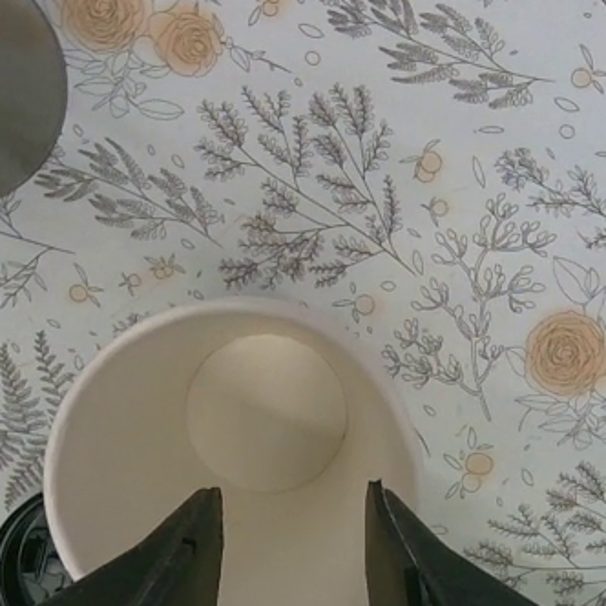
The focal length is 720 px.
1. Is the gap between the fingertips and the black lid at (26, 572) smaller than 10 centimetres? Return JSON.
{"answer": false}
